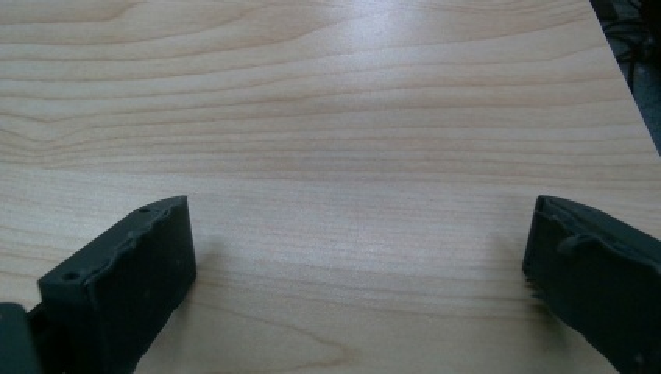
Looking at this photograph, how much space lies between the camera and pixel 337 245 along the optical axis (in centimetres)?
10.0

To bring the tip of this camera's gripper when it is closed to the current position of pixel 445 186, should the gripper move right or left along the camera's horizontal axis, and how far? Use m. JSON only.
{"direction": "right", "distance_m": 0.028}

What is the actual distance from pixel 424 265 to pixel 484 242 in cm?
1.9

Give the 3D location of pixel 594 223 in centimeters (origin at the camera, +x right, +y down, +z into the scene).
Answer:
(5.3, 0.7, 6.8)

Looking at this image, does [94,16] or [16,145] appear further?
[94,16]

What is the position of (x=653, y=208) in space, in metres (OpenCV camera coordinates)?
(0.100, 0.007, 0.104)

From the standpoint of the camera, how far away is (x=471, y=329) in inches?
3.51

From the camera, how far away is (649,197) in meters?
0.10

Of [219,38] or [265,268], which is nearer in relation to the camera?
[265,268]

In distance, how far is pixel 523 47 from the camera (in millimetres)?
135

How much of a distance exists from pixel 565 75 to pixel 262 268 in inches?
5.14

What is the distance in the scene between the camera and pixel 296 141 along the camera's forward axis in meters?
0.12

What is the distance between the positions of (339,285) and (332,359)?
18 mm

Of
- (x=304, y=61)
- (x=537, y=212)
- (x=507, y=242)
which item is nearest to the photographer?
(x=537, y=212)

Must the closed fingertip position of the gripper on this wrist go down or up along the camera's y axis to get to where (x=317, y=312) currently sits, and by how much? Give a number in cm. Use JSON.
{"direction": "down", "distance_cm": 2.8}

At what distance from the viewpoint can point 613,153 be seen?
0.369 ft

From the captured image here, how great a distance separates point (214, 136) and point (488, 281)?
0.322 feet

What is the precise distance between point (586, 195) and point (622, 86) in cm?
5.3

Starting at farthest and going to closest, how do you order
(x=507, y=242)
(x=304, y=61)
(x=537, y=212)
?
(x=304, y=61)
(x=507, y=242)
(x=537, y=212)

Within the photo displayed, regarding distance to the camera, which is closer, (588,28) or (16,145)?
(16,145)

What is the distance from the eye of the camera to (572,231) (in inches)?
2.71

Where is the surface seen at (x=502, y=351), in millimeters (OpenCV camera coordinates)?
(45, 43, 87)

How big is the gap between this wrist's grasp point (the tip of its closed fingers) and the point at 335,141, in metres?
0.02

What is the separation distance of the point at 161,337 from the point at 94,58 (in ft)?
0.38

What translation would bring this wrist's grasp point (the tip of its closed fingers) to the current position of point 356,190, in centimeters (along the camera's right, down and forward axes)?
(-0.1, -0.5, -0.5)

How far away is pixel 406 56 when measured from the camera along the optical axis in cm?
13.3

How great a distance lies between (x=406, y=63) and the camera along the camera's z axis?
0.432 feet
